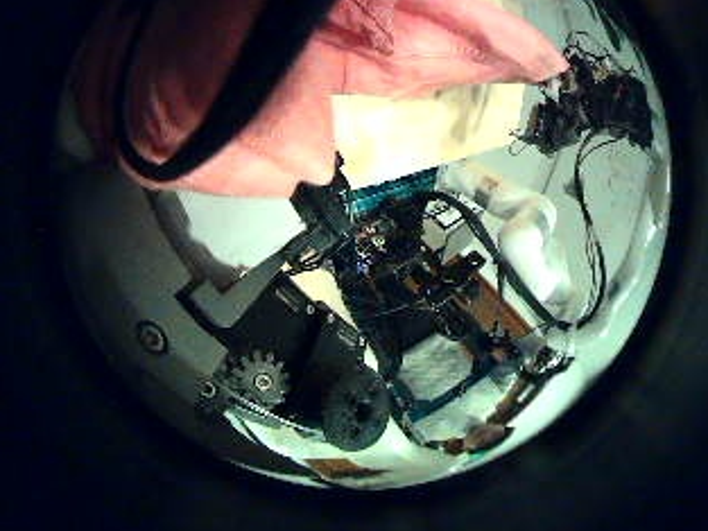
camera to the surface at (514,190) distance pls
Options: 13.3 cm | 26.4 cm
26.4 cm

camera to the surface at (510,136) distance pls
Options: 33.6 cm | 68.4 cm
33.6 cm

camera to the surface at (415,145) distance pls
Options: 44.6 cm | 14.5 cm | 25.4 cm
25.4 cm

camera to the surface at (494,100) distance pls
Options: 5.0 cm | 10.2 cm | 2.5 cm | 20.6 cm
20.6 cm

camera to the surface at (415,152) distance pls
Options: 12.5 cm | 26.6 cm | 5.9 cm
26.6 cm

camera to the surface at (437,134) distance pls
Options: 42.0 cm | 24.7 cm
24.7 cm

